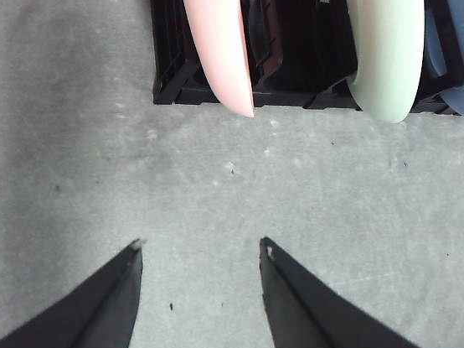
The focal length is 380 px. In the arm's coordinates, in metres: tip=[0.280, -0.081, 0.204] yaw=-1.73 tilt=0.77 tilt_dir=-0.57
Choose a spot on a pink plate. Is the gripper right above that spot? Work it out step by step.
Pink plate: at (217, 33)
Where the gripper would land: (115, 275)
Error right in the picture: about 0.027 m
Error up in the picture: about 0.128 m
Picture right, in the arm's axes = (cos(yaw), sin(yaw)) = (cos(-1.73), sin(-1.73)) = (-0.159, -0.987)
Picture up, in the arm's axes = (-sin(yaw), cos(yaw)) = (0.987, -0.159)
Move = error right * picture right + error up * picture up = 0.027 * (-0.159, -0.987) + 0.128 * (0.987, -0.159) = (0.122, -0.047) m
New position = tip + move = (0.280, -0.081) + (0.122, -0.047) = (0.402, -0.128) m
Distance to move = sqrt(0.122^2 + (-0.047)^2) = 0.131 m
Lined up (within 0.02 m)? 0.131 >= 0.02, so no
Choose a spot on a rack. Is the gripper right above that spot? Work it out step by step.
Rack: at (296, 51)
Where the gripper would land: (115, 275)
Error right in the picture: about 0.159 m
Error up in the picture: about 0.216 m
Picture right, in the arm's axes = (cos(yaw), sin(yaw)) = (cos(-1.73), sin(-1.73)) = (-0.159, -0.987)
Picture up, in the arm's axes = (-sin(yaw), cos(yaw)) = (0.987, -0.159)
Move = error right * picture right + error up * picture up = 0.159 * (-0.159, -0.987) + 0.216 * (0.987, -0.159) = (0.188, -0.191) m
New position = tip + move = (0.280, -0.081) + (0.188, -0.191) = (0.468, -0.272) m
Distance to move = sqrt(0.188^2 + (-0.191)^2) = 0.268 m
Lined up (within 0.02 m)? 0.268 >= 0.02, so no
